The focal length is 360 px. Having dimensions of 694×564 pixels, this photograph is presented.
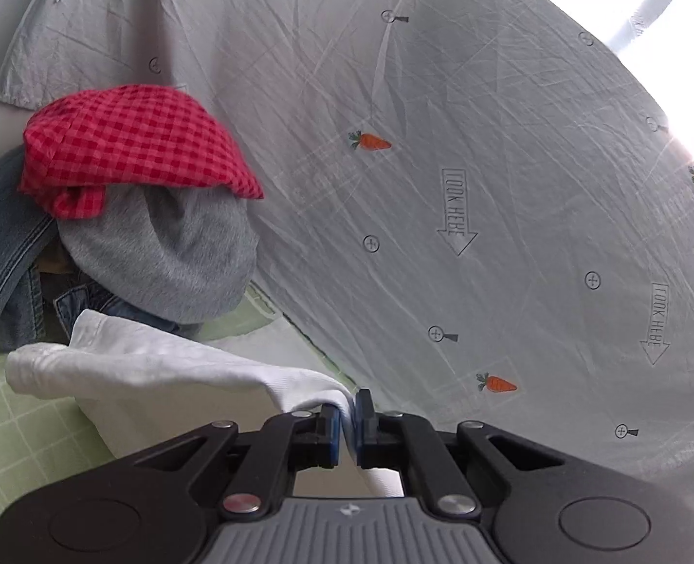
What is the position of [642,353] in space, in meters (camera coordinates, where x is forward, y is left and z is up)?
(0.454, -0.497, -0.107)

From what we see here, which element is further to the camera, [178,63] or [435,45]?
[435,45]

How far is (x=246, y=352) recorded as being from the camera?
0.484 m

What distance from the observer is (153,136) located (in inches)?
10.92

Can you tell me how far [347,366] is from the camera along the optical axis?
63.3 cm

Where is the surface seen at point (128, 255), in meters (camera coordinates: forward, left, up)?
(0.276, 0.189, 0.026)

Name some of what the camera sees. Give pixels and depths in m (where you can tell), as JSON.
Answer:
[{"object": "wrinkled hem", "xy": [155, 362]}, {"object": "red checked cloth", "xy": [131, 143], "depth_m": 0.260}, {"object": "grey garment", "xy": [170, 260], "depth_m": 0.324}]

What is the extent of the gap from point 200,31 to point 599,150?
0.651 m

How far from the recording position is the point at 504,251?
53.9 centimetres

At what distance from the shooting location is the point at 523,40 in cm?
47.0

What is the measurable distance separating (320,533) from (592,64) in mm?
713

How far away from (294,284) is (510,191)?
401mm

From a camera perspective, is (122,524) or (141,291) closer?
(122,524)

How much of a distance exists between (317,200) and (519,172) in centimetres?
33.9

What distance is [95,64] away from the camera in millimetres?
372

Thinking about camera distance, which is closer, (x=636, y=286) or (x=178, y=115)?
(x=178, y=115)

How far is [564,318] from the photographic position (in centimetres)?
51.1

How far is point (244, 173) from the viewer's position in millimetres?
361
